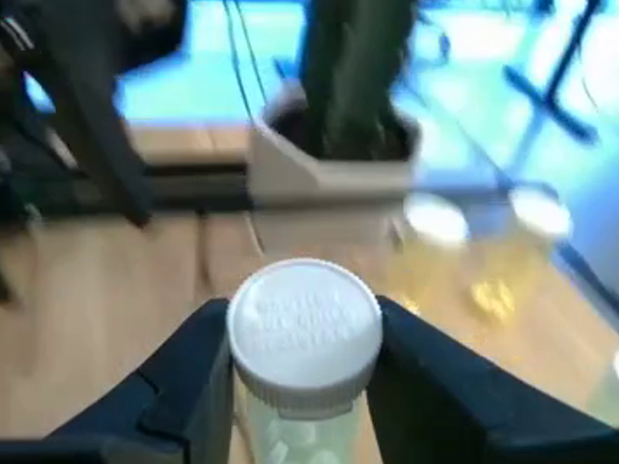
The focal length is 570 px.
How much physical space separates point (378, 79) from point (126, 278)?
0.845 feet

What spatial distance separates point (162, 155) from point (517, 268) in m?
0.44

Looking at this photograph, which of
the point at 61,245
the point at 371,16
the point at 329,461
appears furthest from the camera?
the point at 61,245

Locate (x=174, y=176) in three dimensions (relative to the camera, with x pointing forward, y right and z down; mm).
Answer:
(565, -139, -57)

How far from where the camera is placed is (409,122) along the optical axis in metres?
0.46

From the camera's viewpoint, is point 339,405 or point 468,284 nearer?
point 339,405

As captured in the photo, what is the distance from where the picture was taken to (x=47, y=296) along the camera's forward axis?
0.43 metres

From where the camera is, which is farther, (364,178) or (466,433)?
(364,178)

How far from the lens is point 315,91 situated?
1.313ft

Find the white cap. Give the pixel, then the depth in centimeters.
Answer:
(301,325), 9.2 centimeters

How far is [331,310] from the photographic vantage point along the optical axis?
94mm

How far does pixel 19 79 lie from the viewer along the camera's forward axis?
167 millimetres

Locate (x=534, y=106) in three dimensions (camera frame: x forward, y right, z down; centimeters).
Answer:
(303.4, 115.0, -64.8)

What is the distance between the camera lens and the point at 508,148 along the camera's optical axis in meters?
2.62

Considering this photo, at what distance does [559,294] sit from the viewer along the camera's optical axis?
1.035 ft

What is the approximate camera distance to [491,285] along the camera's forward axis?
29.1 cm

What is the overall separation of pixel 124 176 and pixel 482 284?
8.09 inches

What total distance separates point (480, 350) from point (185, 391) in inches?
9.03
